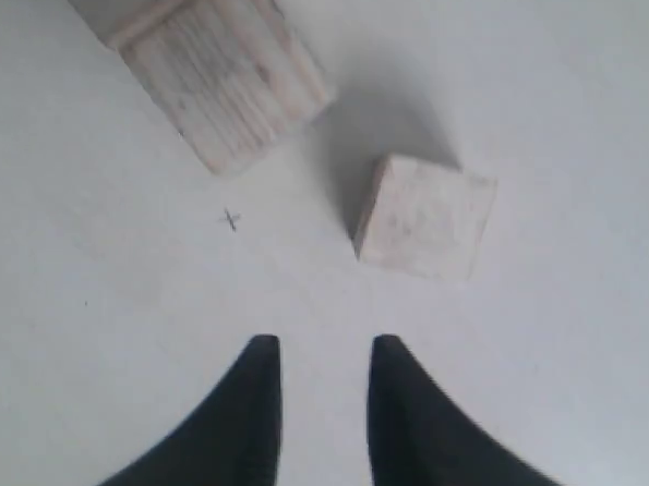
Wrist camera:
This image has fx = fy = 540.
What's the 3D distance the spot at (632, 99) to the spot at (423, 157)? Answer: 8.5 centimeters
How much more remote from the camera is the spot at (146, 256) than the spot at (286, 100)? Answer: 5.9 centimeters
Point to the smallest cube, then give the depth in cm. Answer: (425, 216), 18.1 centimeters
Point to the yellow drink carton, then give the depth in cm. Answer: no yellow drink carton in view
